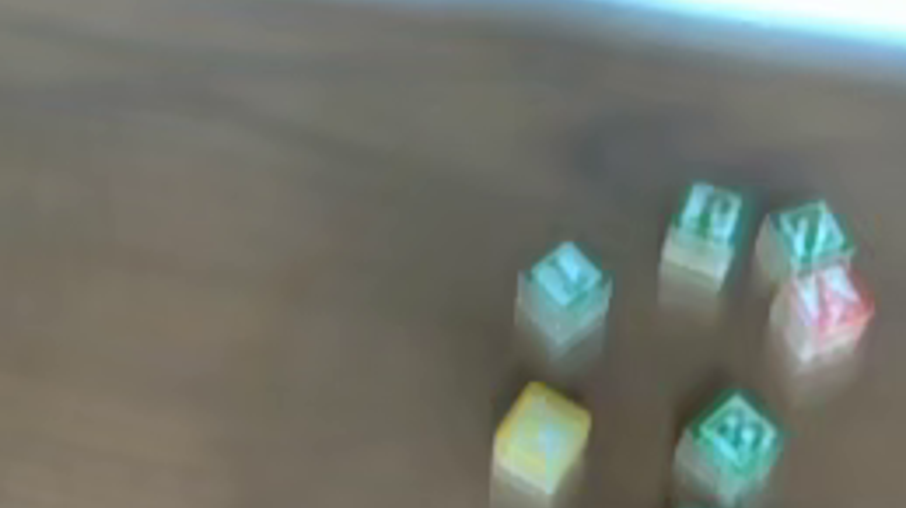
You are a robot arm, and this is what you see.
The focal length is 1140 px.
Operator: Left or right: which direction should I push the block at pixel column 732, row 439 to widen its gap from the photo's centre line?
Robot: right
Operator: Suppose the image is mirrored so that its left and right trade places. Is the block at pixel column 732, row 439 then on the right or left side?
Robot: left
